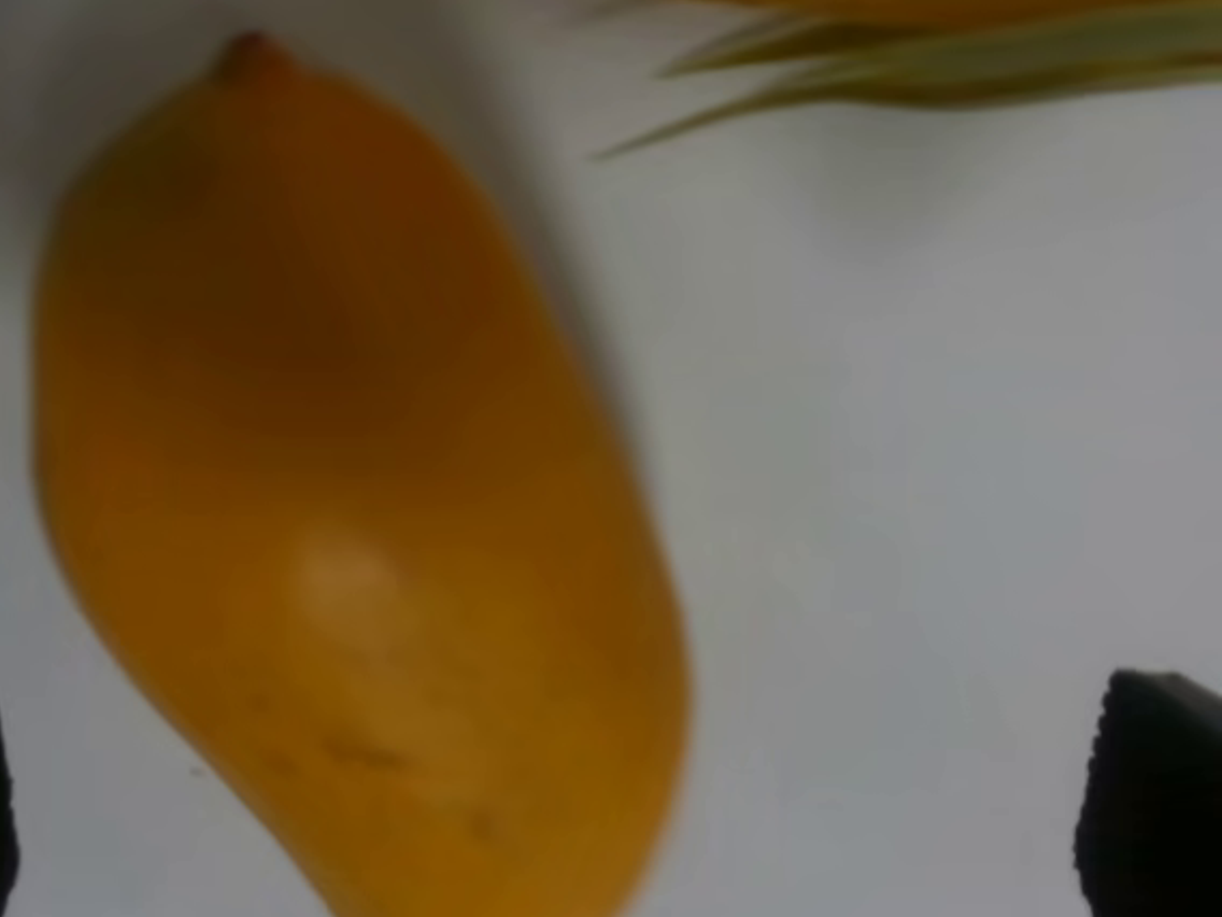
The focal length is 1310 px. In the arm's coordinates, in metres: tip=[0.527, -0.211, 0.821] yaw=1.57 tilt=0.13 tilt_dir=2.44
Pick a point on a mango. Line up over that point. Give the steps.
Mango: pixel (340, 504)
Going straight down, the gripper lands at: (541, 670)
Gap right in the picture ~ -0.020 m
Gap up in the picture ~ 0.020 m
Picture right, in the arm's axes = (cos(yaw), sin(yaw)) = (cos(1.57), sin(1.57)) = (0.001, 1.000)
Picture up, in the arm's axes = (-sin(yaw), cos(yaw)) = (-1.000, 0.001)
Move = gap right * picture right + gap up * picture up = -0.020 * (0.001, 1.000) + 0.020 * (-1.000, 0.001) = (-0.020, -0.020) m
Target = tip + move = (0.527, -0.211) + (-0.020, -0.020) = (0.507, -0.231) m
Distance to move = sqrt((-0.020)**2 + (-0.020)**2) = 0.028 m
Lined up before the move (within 0.02 m)? 0.028 >= 0.02, so no
